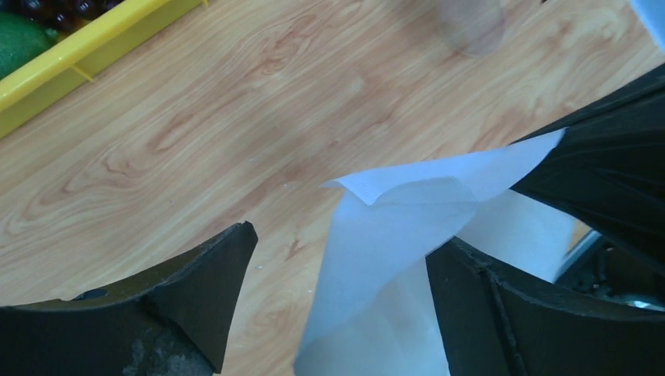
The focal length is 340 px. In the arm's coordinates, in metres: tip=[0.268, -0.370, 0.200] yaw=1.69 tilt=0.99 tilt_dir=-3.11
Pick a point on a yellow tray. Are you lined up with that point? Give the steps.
Yellow tray: pixel (67, 66)
Where the gripper would land if it went straight down: (308, 226)
Gap right in the image ≈ -0.191 m
Gap up in the image ≈ 0.120 m
Image right, in the arm's axes = (cos(yaw), sin(yaw)) = (cos(1.69), sin(1.69)) = (-0.119, 0.993)
Image up, in the arm's axes = (-sin(yaw), cos(yaw)) = (-0.993, -0.119)
Move = gap right * image right + gap up * image up = -0.191 * (-0.119, 0.993) + 0.120 * (-0.993, -0.119) = (-0.096, -0.204) m
Goal = tip + move = (0.268, -0.370) + (-0.096, -0.204) = (0.172, -0.574) m
Distance to move = sqrt((-0.096)^2 + (-0.204)^2) = 0.225 m
Lined up (within 0.02 m)? 0.225 >= 0.02, so no
